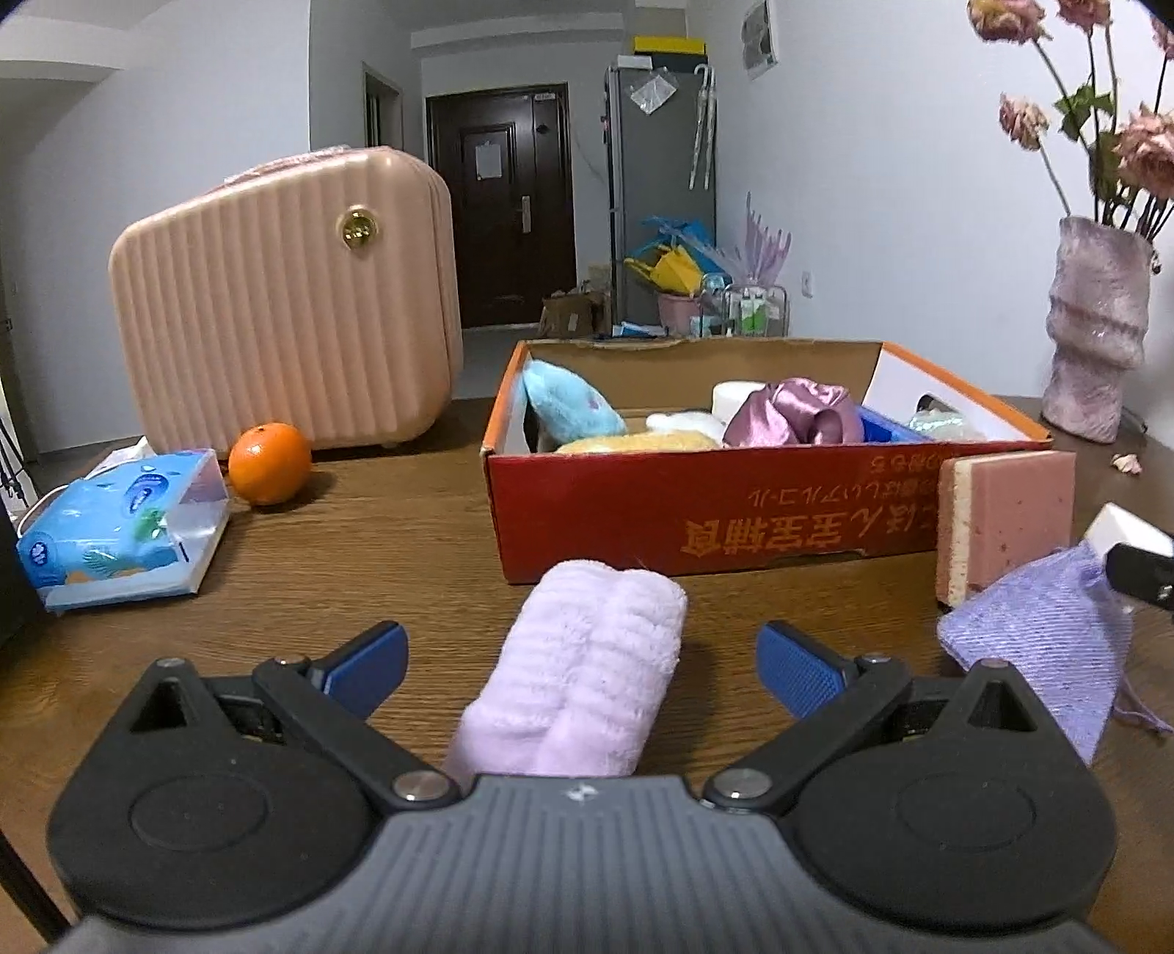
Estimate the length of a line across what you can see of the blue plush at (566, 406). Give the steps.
Actual span: about 4.0 cm
Edges: (544, 425), (591, 386)
Span in pixels = sqrt((591 - 544)^2 + (425 - 386)^2) = 61 px
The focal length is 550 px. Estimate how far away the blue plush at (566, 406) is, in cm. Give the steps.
Distance from the camera = focal length * actual span / span in pixels = 550 * 4.0 / 61 = 36.1 cm
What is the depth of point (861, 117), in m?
1.078
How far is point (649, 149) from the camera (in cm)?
243.3
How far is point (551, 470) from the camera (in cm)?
23.2
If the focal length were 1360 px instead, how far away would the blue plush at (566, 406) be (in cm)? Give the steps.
Distance from the camera = focal length * actual span / span in pixels = 1360 * 4.0 / 61 = 89.2 cm
